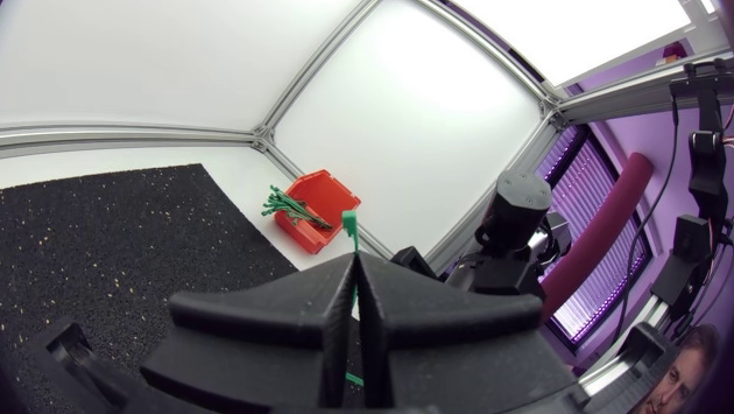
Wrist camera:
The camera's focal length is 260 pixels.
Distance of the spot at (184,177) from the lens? 17.0 inches
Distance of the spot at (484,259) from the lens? 8.9 inches
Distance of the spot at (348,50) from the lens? 30.3 inches
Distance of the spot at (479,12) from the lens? 22.6 inches
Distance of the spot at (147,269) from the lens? 9.7 inches
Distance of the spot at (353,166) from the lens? 33.3 inches
